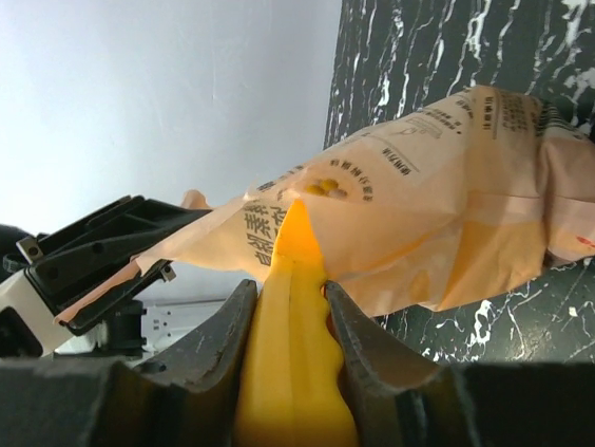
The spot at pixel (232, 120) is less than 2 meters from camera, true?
yes
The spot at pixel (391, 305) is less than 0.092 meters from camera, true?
no
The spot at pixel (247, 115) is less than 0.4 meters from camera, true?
no
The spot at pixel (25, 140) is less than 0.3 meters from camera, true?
no
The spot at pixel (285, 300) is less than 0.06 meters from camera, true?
no
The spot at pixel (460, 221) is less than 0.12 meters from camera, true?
no
